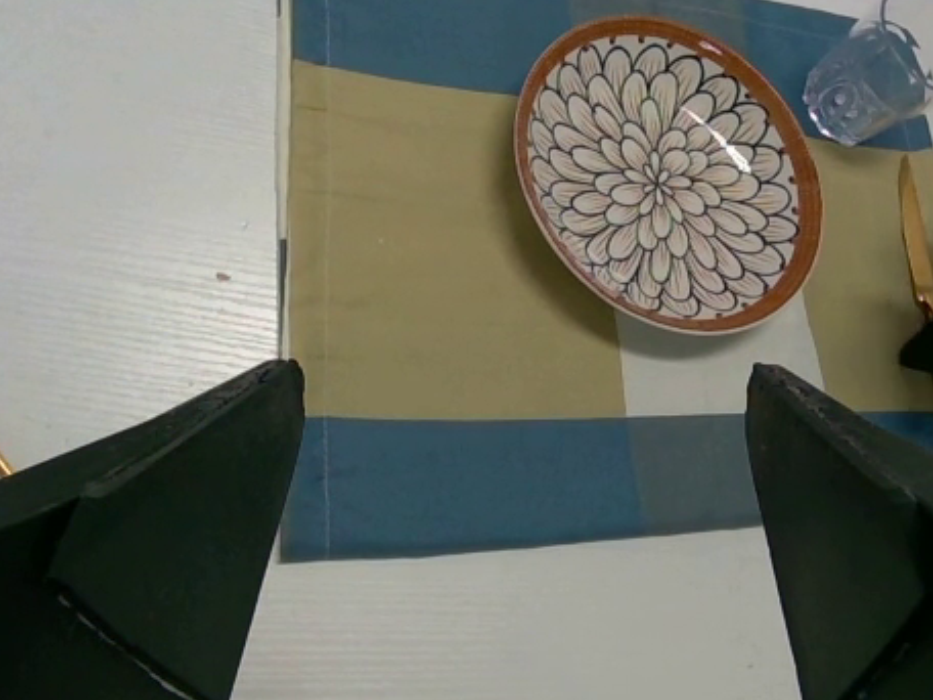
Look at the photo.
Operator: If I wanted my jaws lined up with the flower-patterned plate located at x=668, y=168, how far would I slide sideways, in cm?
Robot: Right: 7.8 cm
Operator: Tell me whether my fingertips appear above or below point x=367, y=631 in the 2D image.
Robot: Above
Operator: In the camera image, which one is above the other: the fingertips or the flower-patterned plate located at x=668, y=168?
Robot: The flower-patterned plate located at x=668, y=168
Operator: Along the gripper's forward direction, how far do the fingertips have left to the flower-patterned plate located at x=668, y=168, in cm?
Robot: 29.9 cm
